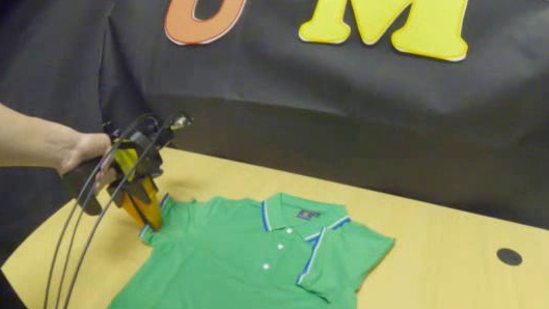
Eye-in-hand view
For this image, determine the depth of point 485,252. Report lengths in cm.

49.3 cm

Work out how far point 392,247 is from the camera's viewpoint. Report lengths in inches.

21.0 in

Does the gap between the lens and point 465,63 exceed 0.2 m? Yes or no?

yes

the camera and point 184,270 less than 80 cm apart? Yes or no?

yes

